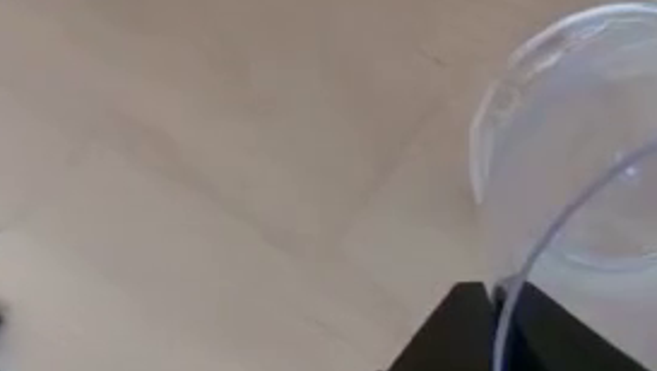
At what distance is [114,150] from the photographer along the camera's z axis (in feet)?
0.661

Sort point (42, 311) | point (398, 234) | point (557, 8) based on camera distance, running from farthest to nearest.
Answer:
1. point (42, 311)
2. point (398, 234)
3. point (557, 8)

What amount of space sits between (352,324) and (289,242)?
31mm

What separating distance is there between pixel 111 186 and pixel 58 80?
0.029 metres

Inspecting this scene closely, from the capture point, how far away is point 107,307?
0.730 ft

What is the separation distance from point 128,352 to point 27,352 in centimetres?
2.9

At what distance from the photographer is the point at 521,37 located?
0.587 ft

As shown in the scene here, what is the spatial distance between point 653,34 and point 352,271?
0.320ft

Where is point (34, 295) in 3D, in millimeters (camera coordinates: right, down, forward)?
(-79, 30, 223)

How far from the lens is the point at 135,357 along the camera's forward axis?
22.9 centimetres

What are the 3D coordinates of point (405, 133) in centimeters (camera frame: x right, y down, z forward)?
(2.0, -1.3, 19.2)

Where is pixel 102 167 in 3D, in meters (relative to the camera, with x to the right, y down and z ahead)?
(-0.056, -0.005, 0.204)

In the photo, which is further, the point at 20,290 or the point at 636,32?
the point at 20,290

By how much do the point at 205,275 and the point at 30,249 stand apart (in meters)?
0.047

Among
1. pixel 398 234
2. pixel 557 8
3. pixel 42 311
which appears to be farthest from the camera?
pixel 42 311

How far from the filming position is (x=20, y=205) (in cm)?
21.1

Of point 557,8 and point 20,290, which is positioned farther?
point 20,290

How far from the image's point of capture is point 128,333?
0.226 meters

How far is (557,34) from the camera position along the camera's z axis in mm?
178

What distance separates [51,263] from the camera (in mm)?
218

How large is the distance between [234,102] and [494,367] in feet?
0.419

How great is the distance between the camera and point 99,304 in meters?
0.222

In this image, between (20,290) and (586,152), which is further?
(20,290)
